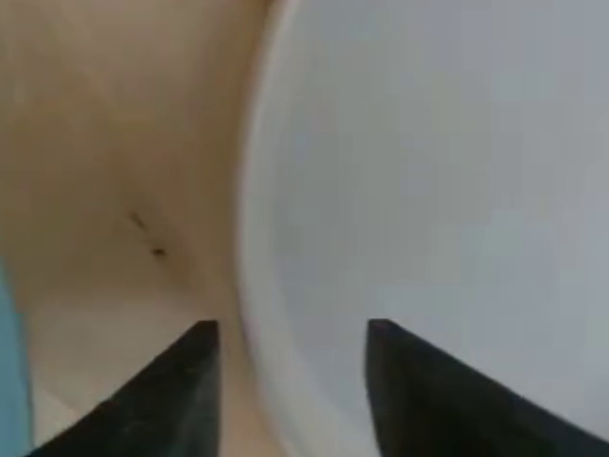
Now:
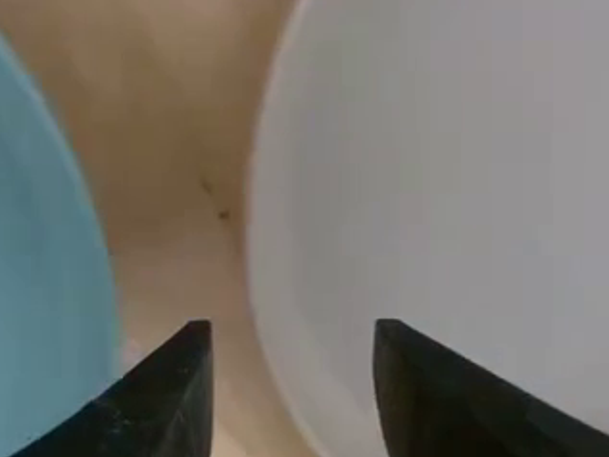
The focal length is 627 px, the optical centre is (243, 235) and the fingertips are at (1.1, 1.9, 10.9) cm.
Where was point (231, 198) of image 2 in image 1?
[169, 231]
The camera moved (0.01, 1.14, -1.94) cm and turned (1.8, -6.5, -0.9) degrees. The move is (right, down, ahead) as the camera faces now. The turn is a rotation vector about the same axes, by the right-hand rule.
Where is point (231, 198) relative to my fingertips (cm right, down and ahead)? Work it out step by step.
In image 1: (169, 231)
Lens distortion: small
Without the rotation = (169, 231) rotated by (-1.8, 6.5, 0.9) degrees = (240, 250)
Shift in y = 250 − 198 = 52 px
Pixels from centre = 250 − 235 = 15 px
Depth = (focal length × move down − pixels from centre × move ahead) / shift = (627 × 1.14 − 15 × (-1.94)) / 52 = (714.78 − (-29.1)) / 52 = 743.88 / 52 = 14.3 cm
Right of the camera = (x − centre x) × depth / focal length = (231 − 243) × 14.3 / 627 = -0.3 cm
Down from the camera = (y − centre y) × depth / focal length = (198 − 235) × 14.3 / 627 = -0.8 cm
Offset = (right, down, depth) − fingertips = (-0.3, -0.8, 14.3) − (1.1, 1.9, 10.9) = (-1.4, -2.7, 3.4) cm
If I closed now, would that point be between the fingertips? no
